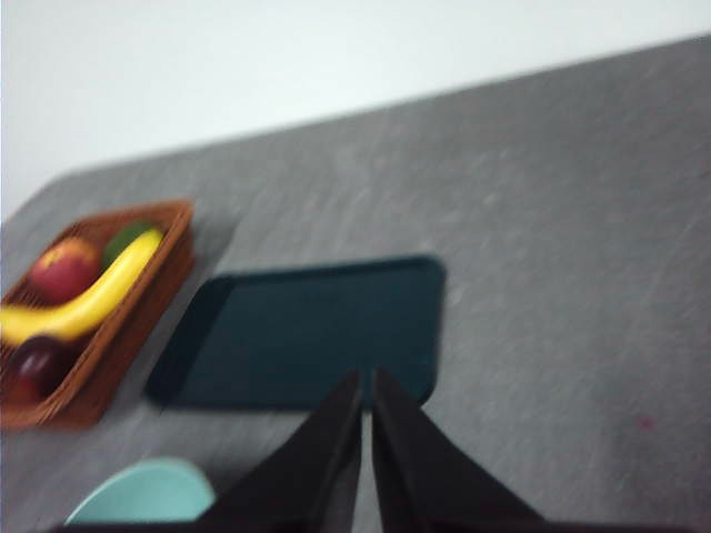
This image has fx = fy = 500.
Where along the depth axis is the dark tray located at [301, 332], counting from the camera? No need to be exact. The camera is 45 cm from the dark tray located at [301, 332].
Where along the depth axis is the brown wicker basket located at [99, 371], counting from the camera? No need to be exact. The camera is 45 cm from the brown wicker basket located at [99, 371].
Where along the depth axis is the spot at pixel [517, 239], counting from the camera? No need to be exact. The camera is 46 cm from the spot at pixel [517, 239].
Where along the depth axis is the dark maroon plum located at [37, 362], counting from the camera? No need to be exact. The camera is 44 cm from the dark maroon plum located at [37, 362].
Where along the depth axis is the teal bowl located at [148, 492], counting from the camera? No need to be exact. The camera is 35 cm from the teal bowl located at [148, 492].
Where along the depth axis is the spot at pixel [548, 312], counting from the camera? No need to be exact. The camera is 39 cm from the spot at pixel [548, 312].
